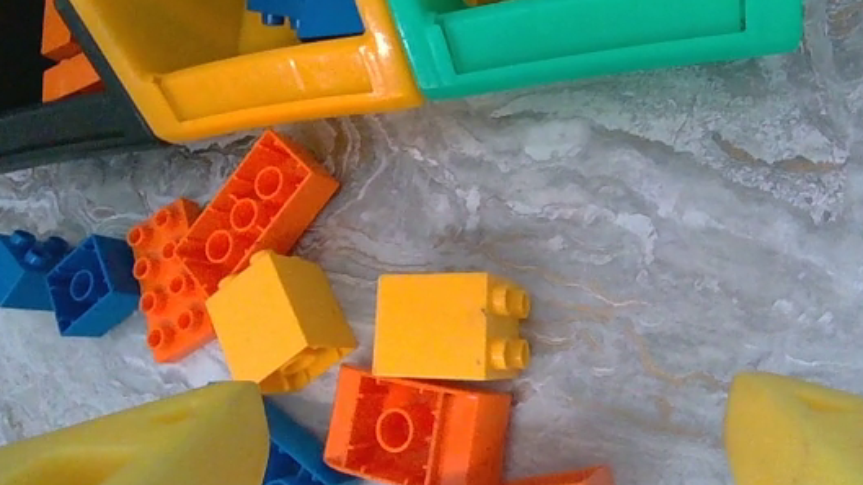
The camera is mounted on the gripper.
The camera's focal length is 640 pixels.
**Question:** Someone wants to drag the yellow-orange lego at (447, 325) to the green container at (734, 7). Do they drag it right or left in the picture?
a: right
b: left
**Answer:** a

**Question:** Vertically in the frame, which direction is the yellow-orange lego at (447, 325) from the green container at (734, 7): down or up?
a: down
b: up
**Answer:** a

**Question:** fingertips short of the yellow-orange lego at (447, 325) after moving the gripper 100 mm forward?
a: Yes
b: No
**Answer:** b

